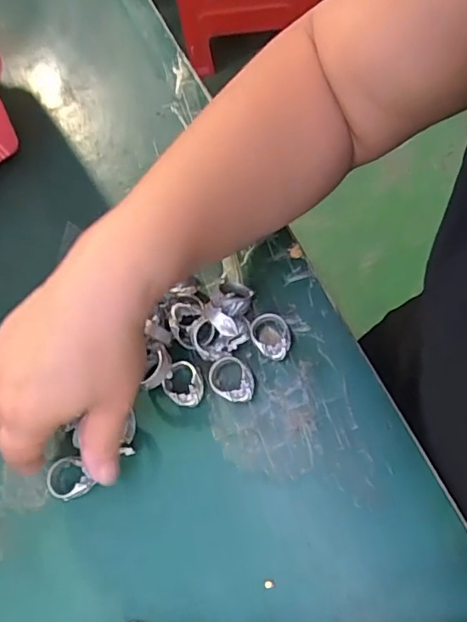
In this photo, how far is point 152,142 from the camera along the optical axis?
44.0cm

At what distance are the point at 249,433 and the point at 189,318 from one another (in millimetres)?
82

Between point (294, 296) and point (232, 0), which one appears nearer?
point (294, 296)

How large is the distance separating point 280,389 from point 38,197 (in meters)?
0.268

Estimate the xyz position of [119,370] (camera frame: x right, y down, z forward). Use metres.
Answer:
(-0.055, 0.030, 0.262)

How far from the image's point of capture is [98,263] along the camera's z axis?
268mm

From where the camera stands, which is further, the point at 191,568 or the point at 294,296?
the point at 294,296

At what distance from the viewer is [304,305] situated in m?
0.345

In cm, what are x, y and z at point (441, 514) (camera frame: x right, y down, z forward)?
(11.3, 11.1, 27.3)

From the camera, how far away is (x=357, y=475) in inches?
11.47

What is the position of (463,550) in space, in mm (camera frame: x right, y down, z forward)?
(121, 126, 262)

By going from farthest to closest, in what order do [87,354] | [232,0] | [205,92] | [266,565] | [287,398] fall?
1. [232,0]
2. [205,92]
3. [287,398]
4. [266,565]
5. [87,354]

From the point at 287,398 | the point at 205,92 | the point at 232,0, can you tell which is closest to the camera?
the point at 287,398

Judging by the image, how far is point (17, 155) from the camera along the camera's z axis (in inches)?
18.01

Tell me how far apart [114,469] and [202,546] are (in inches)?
2.64

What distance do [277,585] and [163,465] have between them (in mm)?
96

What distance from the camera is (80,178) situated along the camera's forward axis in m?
0.456

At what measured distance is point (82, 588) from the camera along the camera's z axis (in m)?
0.305

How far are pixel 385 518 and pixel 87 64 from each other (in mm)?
437

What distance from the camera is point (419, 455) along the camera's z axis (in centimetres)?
29.1

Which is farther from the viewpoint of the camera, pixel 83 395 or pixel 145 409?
pixel 145 409

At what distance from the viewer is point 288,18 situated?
55.65 inches
